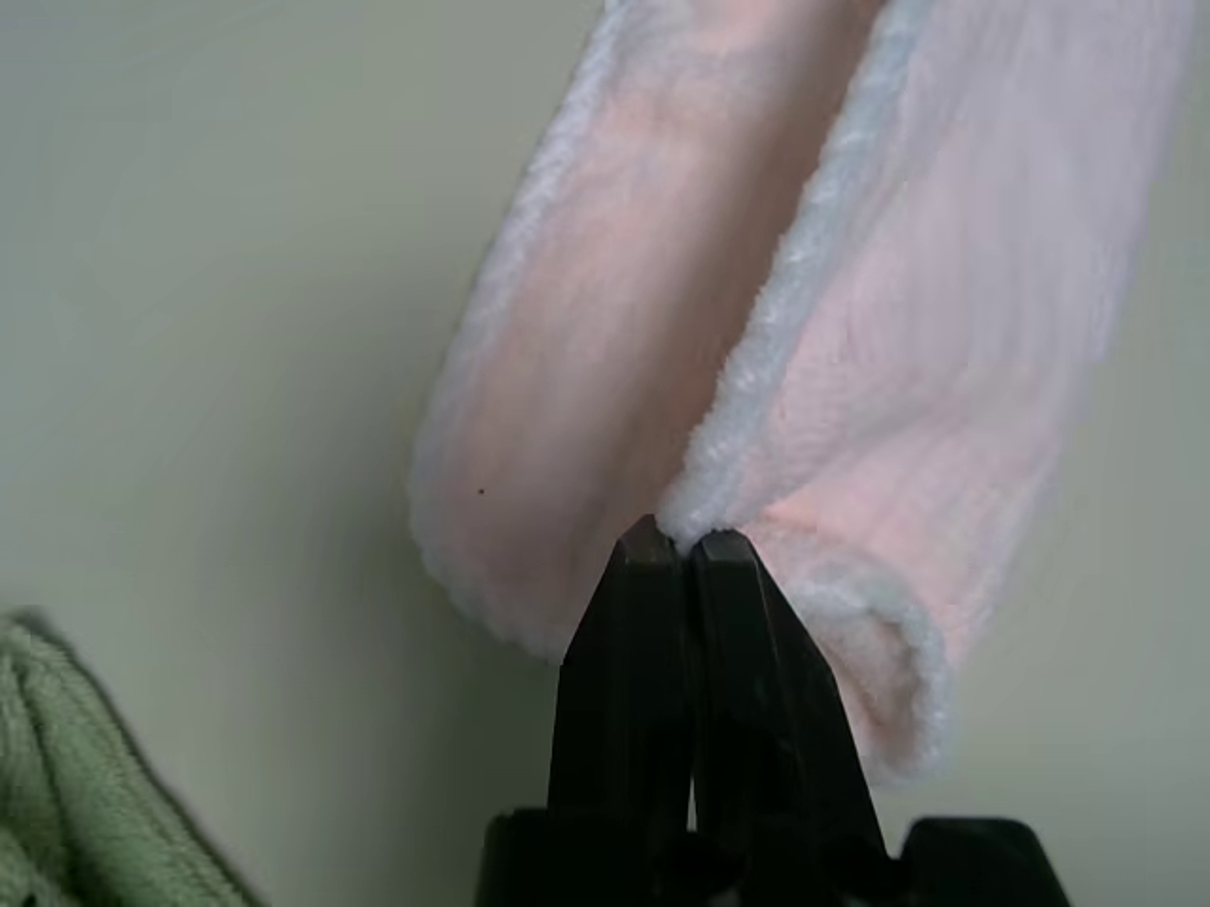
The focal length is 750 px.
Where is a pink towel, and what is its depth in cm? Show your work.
Location: (677, 359)
Opposite edges: (520, 192), (1071, 407)
Size in the image = sqrt((1071 - 520)^2 + (407 - 192)^2) = 591 px
True size ≈ 13.7 cm
Depth = focal length * true size / size in the image = 750 * 13.7 / 591 = 17.4 cm
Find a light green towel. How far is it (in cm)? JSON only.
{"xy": [89, 830], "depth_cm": 16.3}
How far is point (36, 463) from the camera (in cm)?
18.6
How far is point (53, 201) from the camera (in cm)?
19.3
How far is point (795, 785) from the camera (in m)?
0.068
